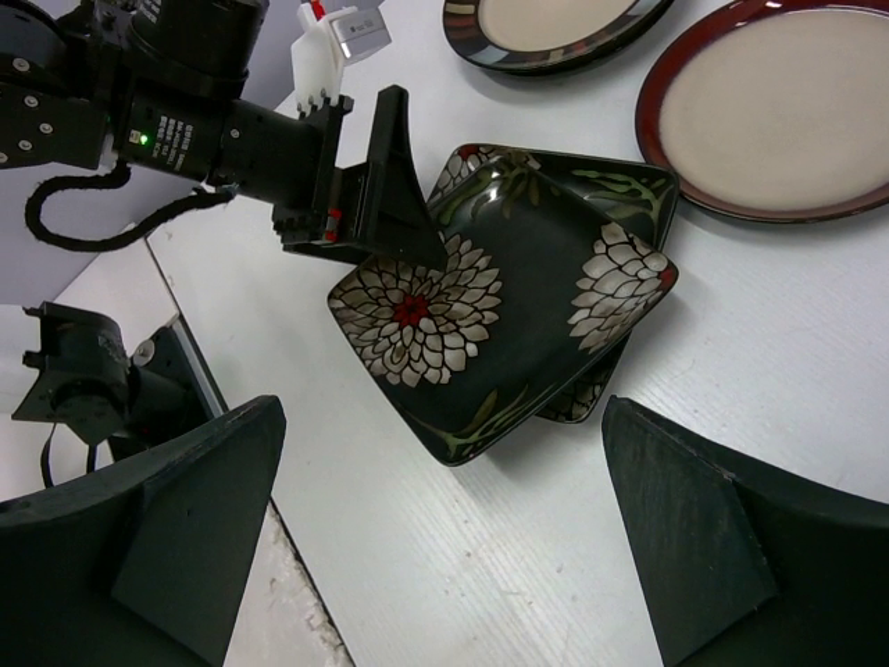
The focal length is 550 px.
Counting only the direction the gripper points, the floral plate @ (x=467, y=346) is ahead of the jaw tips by 15.7 centimeters.
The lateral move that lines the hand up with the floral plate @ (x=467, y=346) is 1.8 centimeters right.
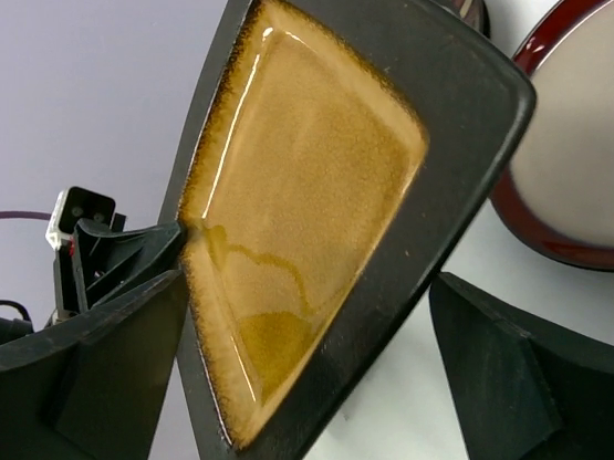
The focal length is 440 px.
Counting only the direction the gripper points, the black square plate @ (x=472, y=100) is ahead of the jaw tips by 0.7 centimeters.
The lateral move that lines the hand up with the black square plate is 3.9 centimeters right.
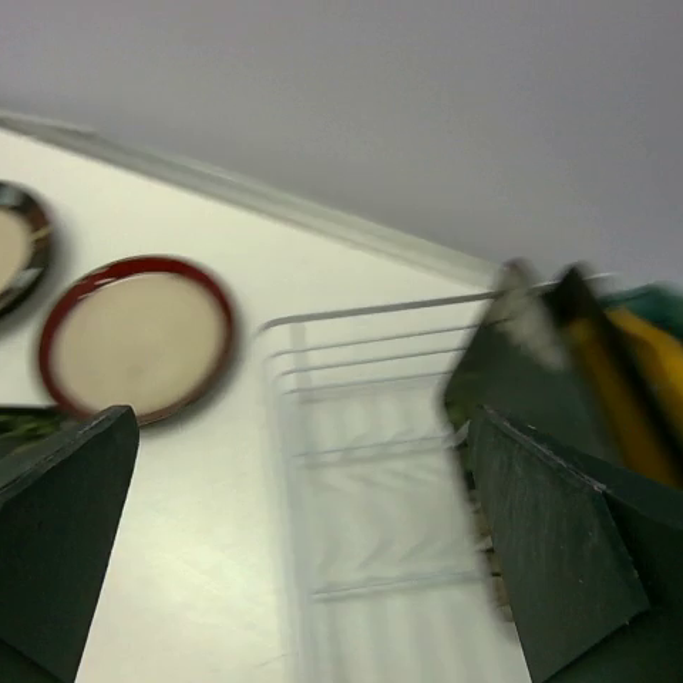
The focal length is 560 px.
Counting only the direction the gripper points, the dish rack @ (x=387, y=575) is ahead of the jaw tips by 6.6 centimeters.
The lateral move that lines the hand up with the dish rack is 6.9 centimeters right.
